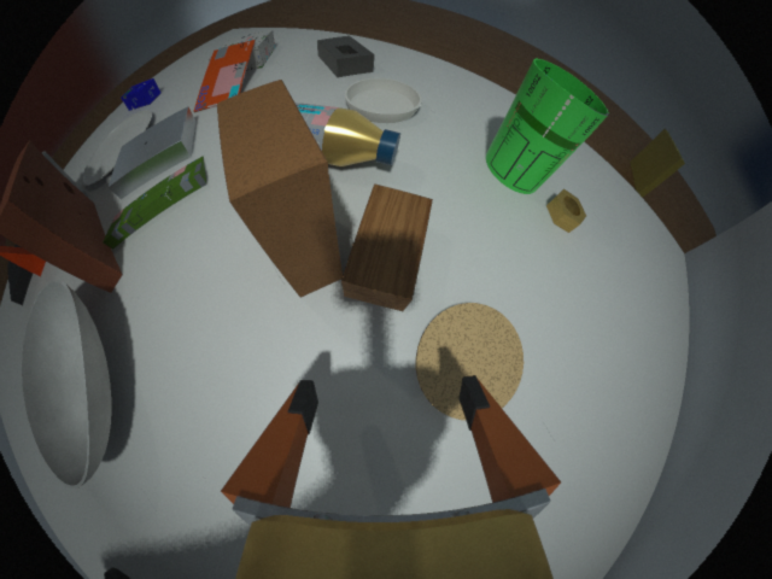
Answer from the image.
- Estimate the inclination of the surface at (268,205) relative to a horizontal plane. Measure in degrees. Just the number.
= 90
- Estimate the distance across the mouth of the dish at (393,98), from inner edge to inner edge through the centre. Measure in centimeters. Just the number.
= 8.3
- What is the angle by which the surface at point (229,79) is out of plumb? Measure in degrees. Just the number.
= 68
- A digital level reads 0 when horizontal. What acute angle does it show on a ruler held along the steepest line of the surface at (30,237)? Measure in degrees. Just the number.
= 90
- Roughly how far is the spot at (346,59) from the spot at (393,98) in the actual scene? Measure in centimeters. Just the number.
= 9.3
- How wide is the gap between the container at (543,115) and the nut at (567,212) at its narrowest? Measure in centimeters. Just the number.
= 1.9
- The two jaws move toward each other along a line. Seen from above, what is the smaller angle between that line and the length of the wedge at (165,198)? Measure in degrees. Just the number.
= 27
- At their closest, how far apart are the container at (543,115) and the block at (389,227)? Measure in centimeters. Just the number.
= 10.5
